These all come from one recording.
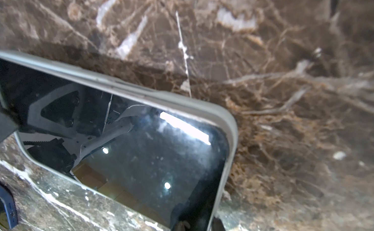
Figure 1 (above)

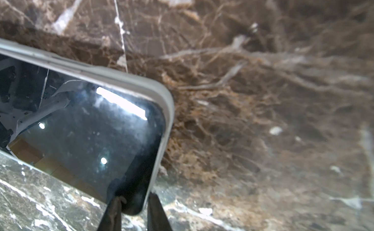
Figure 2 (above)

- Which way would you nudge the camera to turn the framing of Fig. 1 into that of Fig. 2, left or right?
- right
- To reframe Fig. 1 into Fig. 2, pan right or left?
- right
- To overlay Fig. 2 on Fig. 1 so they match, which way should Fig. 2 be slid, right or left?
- right
